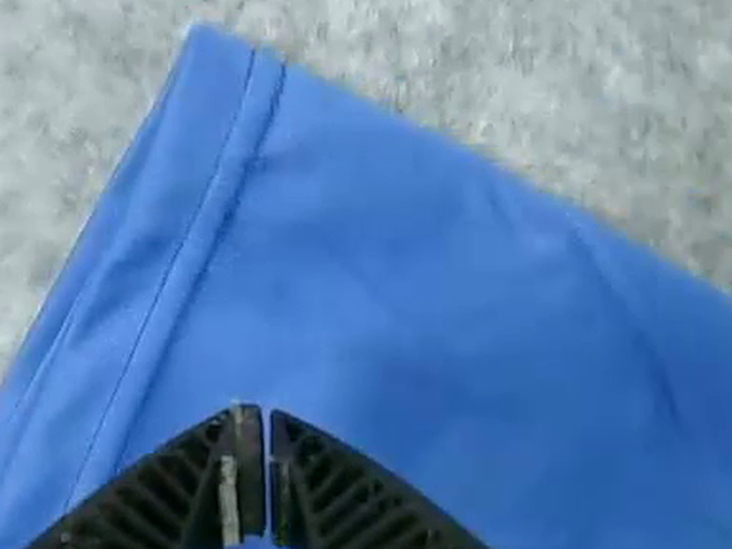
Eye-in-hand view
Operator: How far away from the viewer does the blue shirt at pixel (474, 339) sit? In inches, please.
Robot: 7.0 in
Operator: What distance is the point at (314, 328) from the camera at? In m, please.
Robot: 0.173 m
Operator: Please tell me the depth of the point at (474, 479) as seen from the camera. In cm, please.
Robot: 17.6 cm
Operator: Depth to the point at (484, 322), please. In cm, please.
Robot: 17.9 cm
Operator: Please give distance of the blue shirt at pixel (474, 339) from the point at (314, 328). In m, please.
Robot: 0.033 m
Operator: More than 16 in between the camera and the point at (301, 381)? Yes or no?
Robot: No
